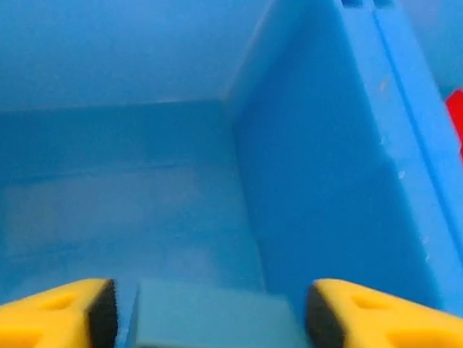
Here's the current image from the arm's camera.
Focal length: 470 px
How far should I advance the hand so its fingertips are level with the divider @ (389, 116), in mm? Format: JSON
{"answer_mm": 41}
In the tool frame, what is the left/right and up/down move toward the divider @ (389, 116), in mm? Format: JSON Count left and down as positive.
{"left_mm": -46, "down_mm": -23}
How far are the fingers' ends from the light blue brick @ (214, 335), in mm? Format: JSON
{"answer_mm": 14}
